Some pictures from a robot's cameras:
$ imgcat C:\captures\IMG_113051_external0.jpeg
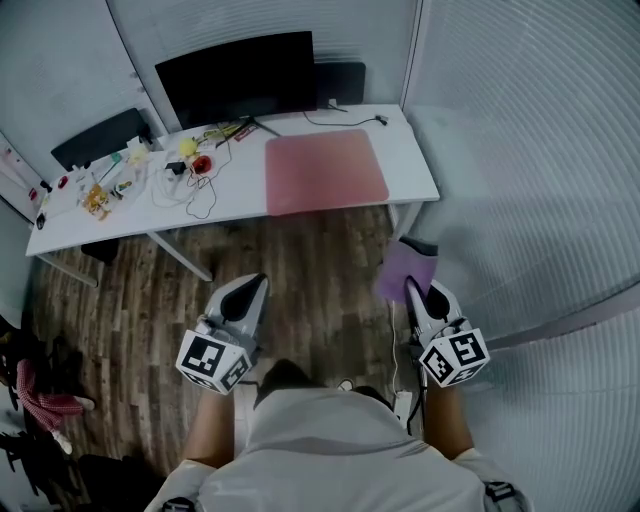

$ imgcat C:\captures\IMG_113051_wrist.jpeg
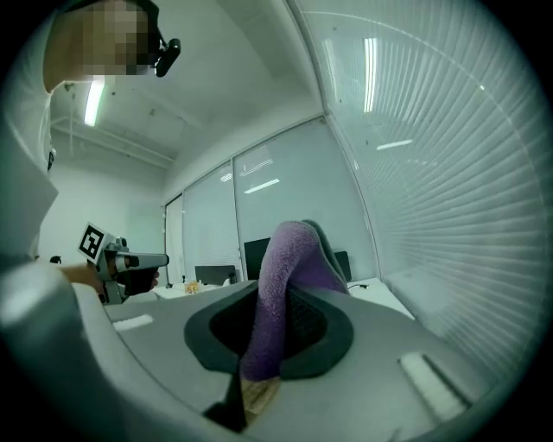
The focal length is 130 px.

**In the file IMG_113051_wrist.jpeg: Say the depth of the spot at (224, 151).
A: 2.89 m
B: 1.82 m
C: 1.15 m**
B

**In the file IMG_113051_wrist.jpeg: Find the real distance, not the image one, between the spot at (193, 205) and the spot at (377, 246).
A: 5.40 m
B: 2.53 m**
B

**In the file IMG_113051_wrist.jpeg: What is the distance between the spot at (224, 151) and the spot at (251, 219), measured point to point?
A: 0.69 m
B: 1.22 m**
B

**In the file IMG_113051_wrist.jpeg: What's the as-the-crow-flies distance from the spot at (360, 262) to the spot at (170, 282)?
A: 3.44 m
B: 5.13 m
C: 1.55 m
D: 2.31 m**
A

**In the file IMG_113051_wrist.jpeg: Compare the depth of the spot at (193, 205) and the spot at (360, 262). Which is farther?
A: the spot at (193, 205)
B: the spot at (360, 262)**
A

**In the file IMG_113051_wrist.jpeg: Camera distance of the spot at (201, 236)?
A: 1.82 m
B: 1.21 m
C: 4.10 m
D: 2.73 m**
A

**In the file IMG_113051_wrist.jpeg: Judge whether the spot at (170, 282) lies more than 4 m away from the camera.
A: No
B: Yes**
A

